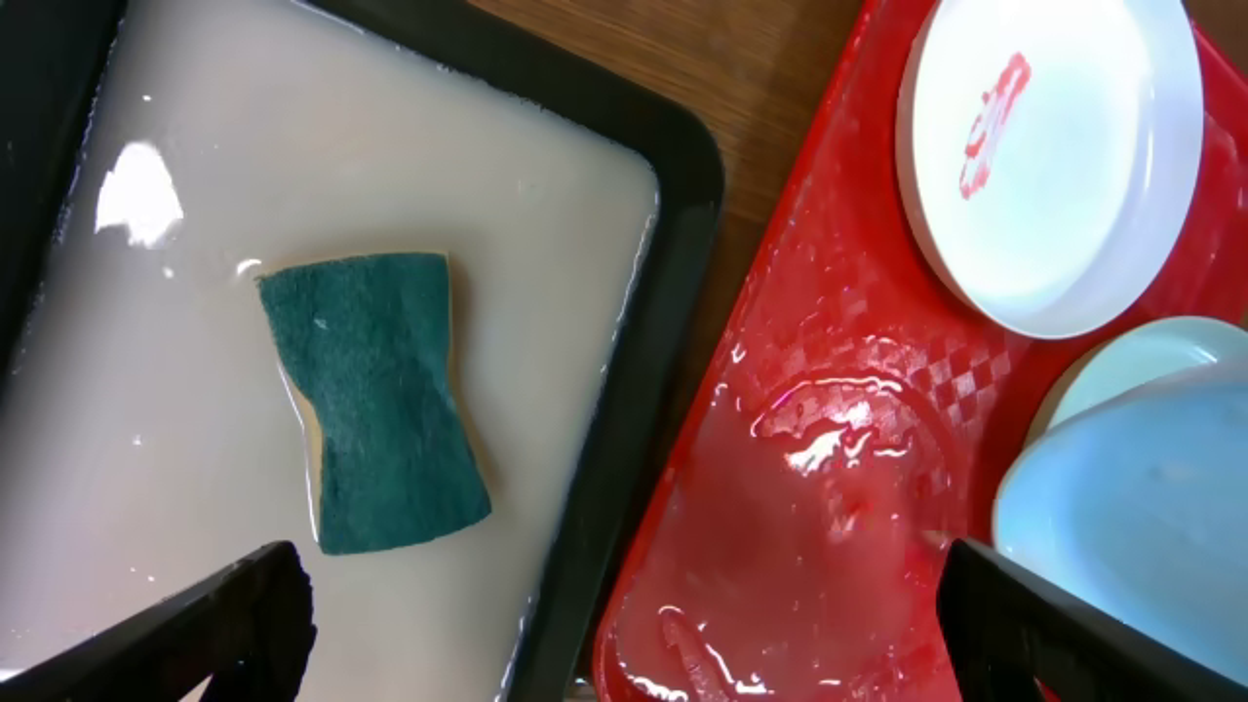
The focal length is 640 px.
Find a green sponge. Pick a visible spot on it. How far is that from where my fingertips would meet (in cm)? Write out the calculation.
Where the fingertips would meet: at (623, 577), depth ≈ 9.5 cm
Green sponge: at (381, 398), depth ≈ 19.1 cm
Forward = object depth − fingertip depth = 19.1 − 9.5 = 9.6 cm
Right of the fingertips ≈ -7.4 cm
Down from the fingertips ≈ -2.0 cm
Straight-line distance = √(forward² + right² + down²) = √(9.6² + (-7.4)² + (-2.0)²) = 12.3 cm
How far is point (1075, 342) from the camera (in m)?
0.32
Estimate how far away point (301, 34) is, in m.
0.19
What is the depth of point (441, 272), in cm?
20.0
